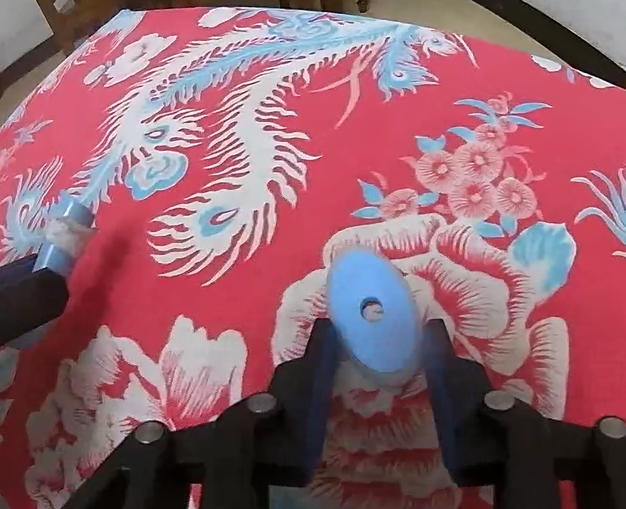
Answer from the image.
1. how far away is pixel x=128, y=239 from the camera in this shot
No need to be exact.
17 cm from the camera.
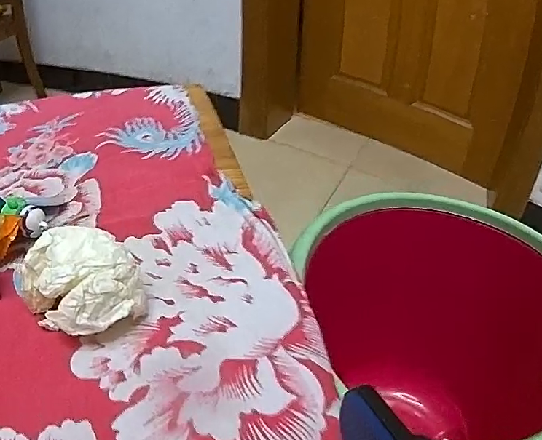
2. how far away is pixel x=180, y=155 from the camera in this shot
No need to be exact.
35 cm from the camera.
